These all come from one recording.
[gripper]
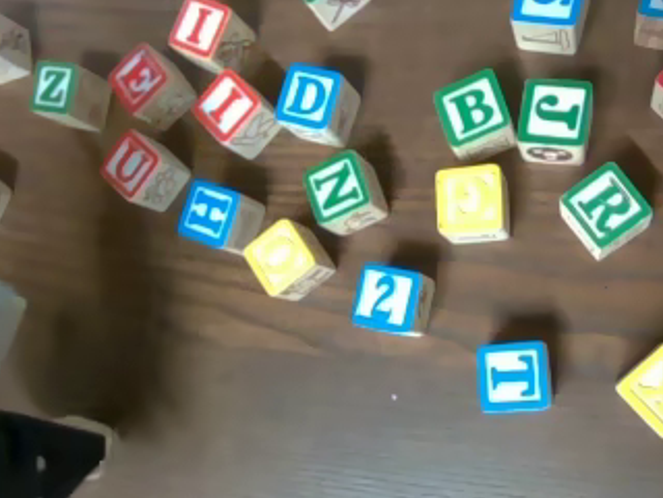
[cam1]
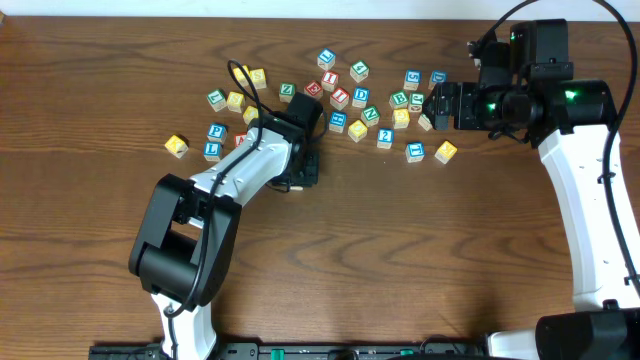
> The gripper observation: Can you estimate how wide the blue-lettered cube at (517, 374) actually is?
32 mm
